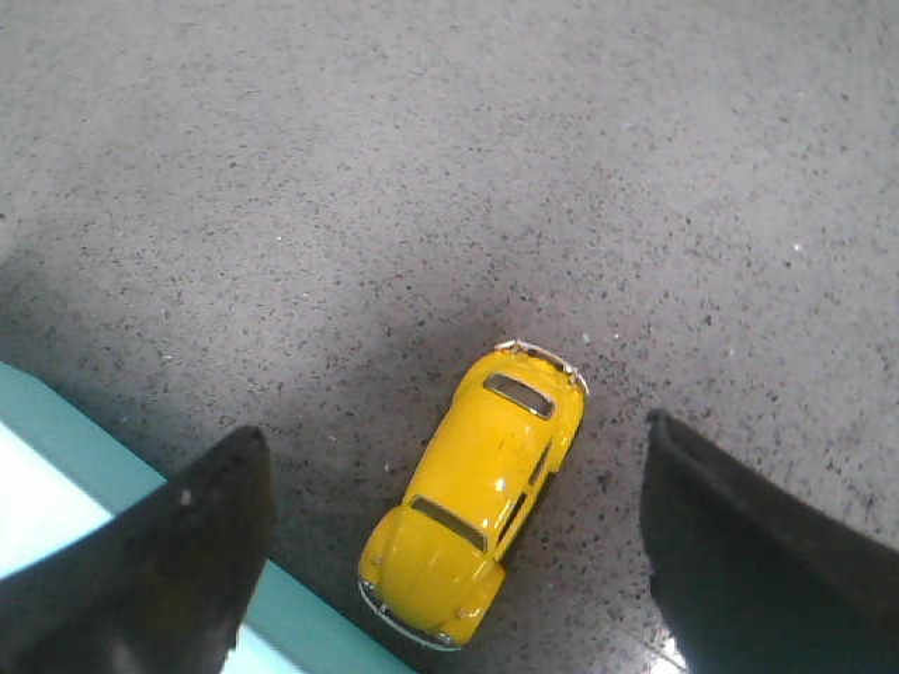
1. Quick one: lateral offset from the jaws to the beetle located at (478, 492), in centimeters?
Right: 1.1 cm
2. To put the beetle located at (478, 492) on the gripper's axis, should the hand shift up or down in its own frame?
Down
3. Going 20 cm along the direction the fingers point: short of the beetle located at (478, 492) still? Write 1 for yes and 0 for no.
0
